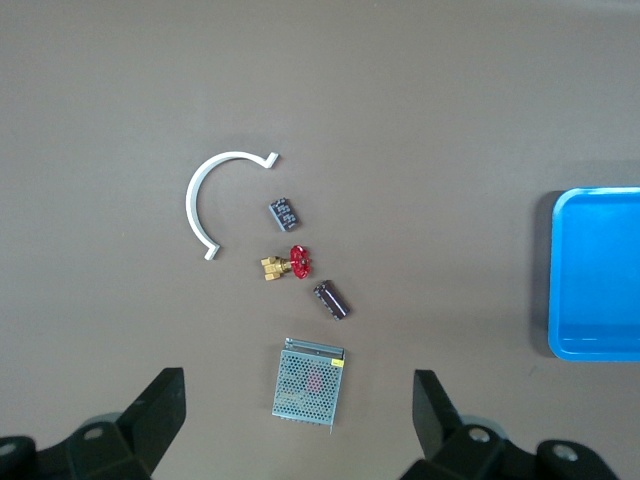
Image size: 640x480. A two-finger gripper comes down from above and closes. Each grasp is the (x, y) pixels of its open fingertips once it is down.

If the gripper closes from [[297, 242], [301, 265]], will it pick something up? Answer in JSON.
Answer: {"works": false, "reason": "finger_hits_object"}

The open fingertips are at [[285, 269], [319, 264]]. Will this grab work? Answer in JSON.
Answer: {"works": true}

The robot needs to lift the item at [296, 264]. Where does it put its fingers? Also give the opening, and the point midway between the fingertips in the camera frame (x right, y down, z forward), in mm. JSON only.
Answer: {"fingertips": [[287, 264], [314, 256]], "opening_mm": 44, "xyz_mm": [-35, 26, 610]}

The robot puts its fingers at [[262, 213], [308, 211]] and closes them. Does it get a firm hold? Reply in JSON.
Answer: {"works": true}

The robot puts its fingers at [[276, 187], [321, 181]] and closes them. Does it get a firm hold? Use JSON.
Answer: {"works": false, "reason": "misses"}

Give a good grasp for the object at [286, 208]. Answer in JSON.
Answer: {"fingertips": [[271, 221], [298, 207]]}

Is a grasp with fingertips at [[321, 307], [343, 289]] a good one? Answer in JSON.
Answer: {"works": true}

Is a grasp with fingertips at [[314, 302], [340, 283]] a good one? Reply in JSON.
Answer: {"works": true}

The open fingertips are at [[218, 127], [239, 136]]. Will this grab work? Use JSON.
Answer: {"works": false, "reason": "misses"}

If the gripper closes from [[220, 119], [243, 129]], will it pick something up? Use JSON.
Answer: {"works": false, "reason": "misses"}

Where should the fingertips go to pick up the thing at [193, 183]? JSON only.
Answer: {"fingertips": [[191, 172], [208, 183]]}

